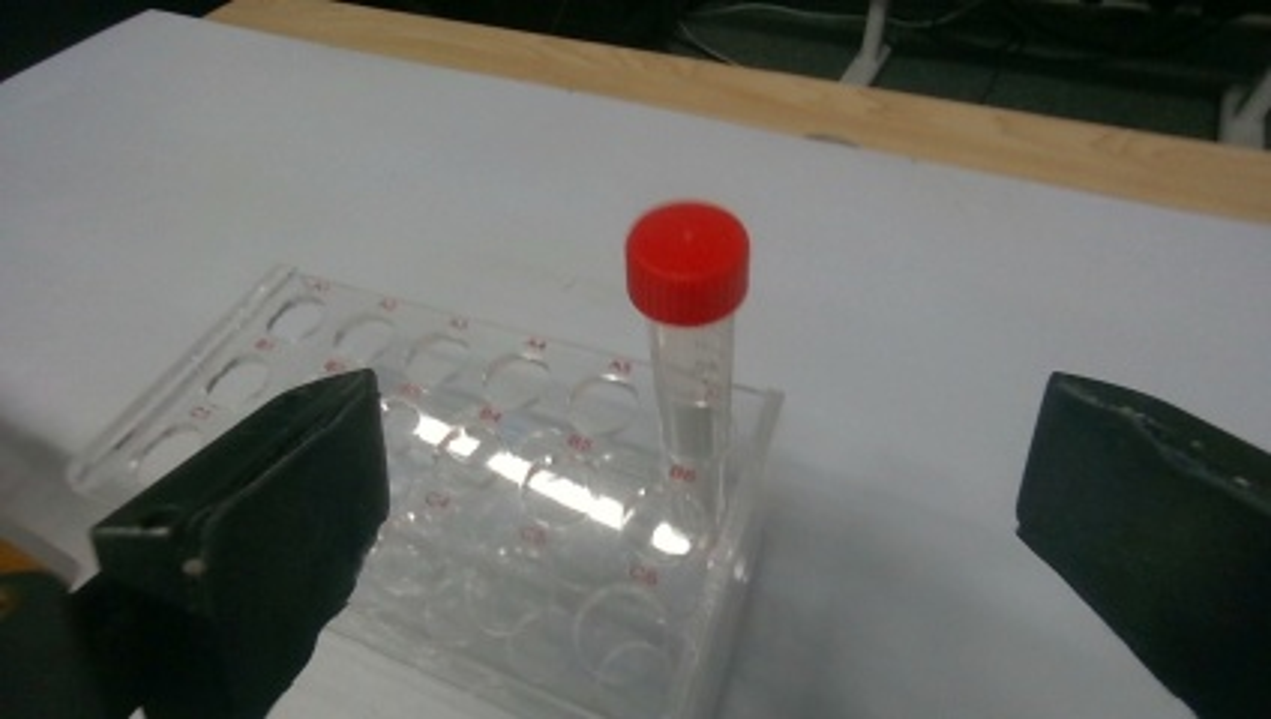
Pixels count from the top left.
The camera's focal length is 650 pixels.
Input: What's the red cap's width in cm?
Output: 1.9 cm
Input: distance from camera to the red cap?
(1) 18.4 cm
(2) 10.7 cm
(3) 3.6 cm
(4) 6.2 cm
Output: 2
